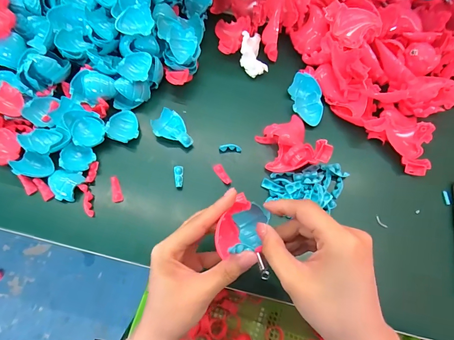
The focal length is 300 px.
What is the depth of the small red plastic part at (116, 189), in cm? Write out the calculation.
Opposite edges: (116, 176), (118, 203)
Real size ≈ 3.2 cm
Apparent size = √((118 − 116)² + (203 − 176)²) = 27 px
Depth = focal length × real size ÷ apparent size = 300 × 3.2 ÷ 27 = 35.6 cm
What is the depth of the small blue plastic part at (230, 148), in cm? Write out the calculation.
Opposite edges: (218, 148), (241, 149)
Real size ≈ 3.0 cm
Apparent size = √((241 − 218)² + (149 − 148)²) = 23 px
Depth = focal length × real size ÷ apparent size = 300 × 3.0 ÷ 23 = 39.1 cm
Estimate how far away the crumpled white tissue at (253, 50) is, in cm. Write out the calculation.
Opposite edges: (243, 31), (254, 78)
Real size ≈ 6.9 cm
Apparent size = √((254 − 243)² + (78 − 31)²) = 48 px
Depth = focal length × real size ÷ apparent size = 300 × 6.9 ÷ 48 = 43.1 cm
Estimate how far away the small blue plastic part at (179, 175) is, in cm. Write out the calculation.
Opposite edges: (178, 165), (178, 188)
Real size ≈ 2.9 cm
Apparent size = 188 − 165 = 23 px
Depth = focal length × real size ÷ apparent size = 300 × 2.9 ÷ 23 = 37.8 cm
